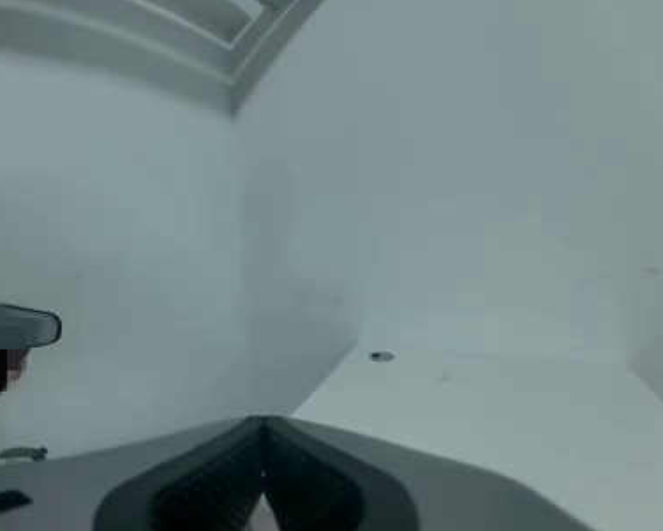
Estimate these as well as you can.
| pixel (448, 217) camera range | 72.4 centimetres |
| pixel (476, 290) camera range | 71.2 centimetres |
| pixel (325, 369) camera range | 90.5 centimetres |
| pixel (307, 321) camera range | 91.9 centimetres |
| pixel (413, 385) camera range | 58.4 centimetres |
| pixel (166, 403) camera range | 66.0 centimetres |
